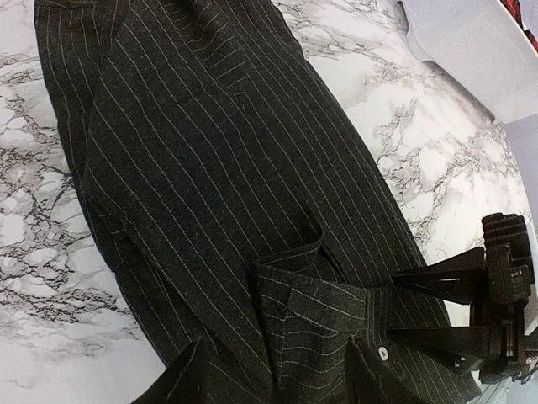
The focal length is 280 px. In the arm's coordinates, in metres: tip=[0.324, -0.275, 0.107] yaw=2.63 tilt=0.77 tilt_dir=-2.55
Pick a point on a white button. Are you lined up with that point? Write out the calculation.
White button: pixel (385, 353)
Spot straight below the gripper: (228, 324)
Gap right in the picture ~ 0.128 m
Gap up in the picture ~ -0.040 m
Picture right, in the arm's axes = (cos(yaw), sin(yaw)) = (cos(2.63), sin(2.63)) = (-0.872, 0.490)
Picture up, in the arm's axes = (-sin(yaw), cos(yaw)) = (-0.490, -0.872)
Move = gap right * picture right + gap up * picture up = 0.128 * (-0.872, 0.490) + (-0.040) * (-0.490, -0.872) = (-0.092, 0.098) m
New position = tip + move = (0.324, -0.275) + (-0.092, 0.098) = (0.232, -0.177) m
Length of the move = sqrt((-0.092)**2 + 0.098**2) = 0.134 m
Lined up (within 0.02 m)? 0.134 >= 0.02, so no
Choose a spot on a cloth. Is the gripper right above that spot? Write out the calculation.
Cloth: pixel (249, 227)
Spot straight below the gripper: (228, 324)
Gap right in the picture ~ 0.014 m
Gap up in the picture ~ 0.061 m
Picture right, in the arm's axes = (cos(yaw), sin(yaw)) = (cos(2.63), sin(2.63)) = (-0.872, 0.490)
Picture up, in the arm's axes = (-sin(yaw), cos(yaw)) = (-0.490, -0.872)
Move = gap right * picture right + gap up * picture up = 0.014 * (-0.872, 0.490) + 0.061 * (-0.490, -0.872) = (-0.042, -0.046) m
New position = tip + move = (0.324, -0.275) + (-0.042, -0.046) = (0.282, -0.321) m
Length of the move = sqrt((-0.042)**2 + (-0.046)**2) = 0.062 m
Lined up (within 0.02 m)? 0.062 >= 0.02, so no
